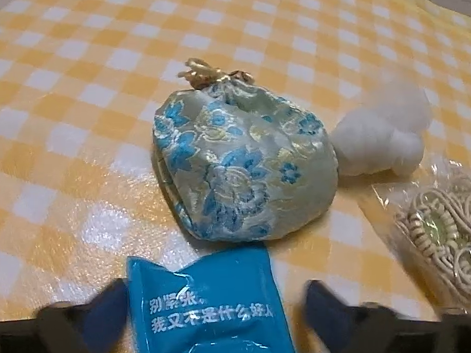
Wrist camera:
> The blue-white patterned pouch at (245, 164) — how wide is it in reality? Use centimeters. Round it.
9 centimeters wide.
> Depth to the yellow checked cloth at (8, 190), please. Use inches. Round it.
The yellow checked cloth at (8, 190) sits about 7 inches away.
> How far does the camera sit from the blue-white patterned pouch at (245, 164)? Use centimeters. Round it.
About 17 centimeters.
